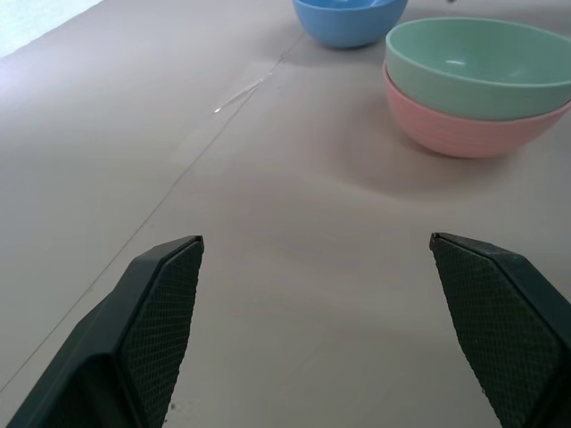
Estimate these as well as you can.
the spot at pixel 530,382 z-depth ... 2.4 inches
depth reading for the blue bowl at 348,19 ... 14.1 inches
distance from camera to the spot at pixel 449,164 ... 10.7 inches
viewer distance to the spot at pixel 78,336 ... 2.3 inches
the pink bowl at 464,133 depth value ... 9.2 inches
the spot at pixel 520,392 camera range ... 2.5 inches
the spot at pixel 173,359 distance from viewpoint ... 3.0 inches
